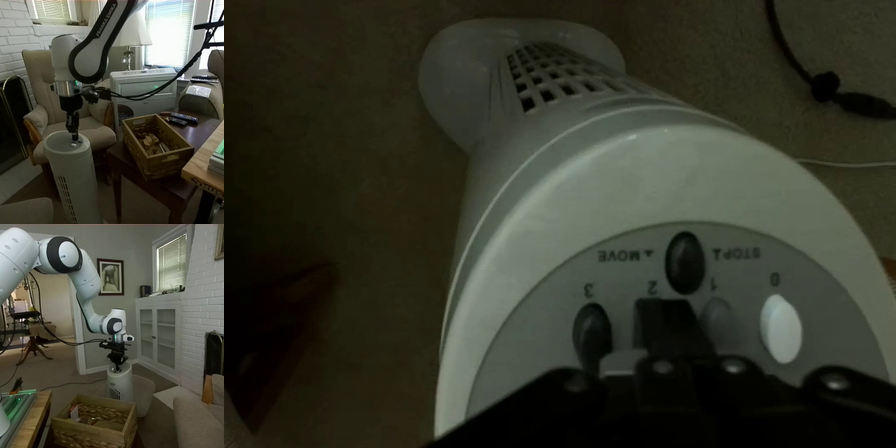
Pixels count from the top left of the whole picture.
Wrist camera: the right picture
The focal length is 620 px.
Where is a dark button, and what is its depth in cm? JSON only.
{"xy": [592, 334], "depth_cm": 16.6}
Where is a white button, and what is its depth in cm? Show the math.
Pixel: (781, 329)
Edges: (780, 295), (780, 363)
Apparent span = 363 - 295 = 68 px
True span ~ 1.9 cm
Depth = focal length * true span / apparent span = 620 * 1.9 / 68 = 17.3 cm
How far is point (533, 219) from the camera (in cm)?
16.6
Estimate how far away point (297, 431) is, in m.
1.057
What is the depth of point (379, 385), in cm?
103.0
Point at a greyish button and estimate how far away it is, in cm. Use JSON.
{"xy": [718, 321], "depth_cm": 16.9}
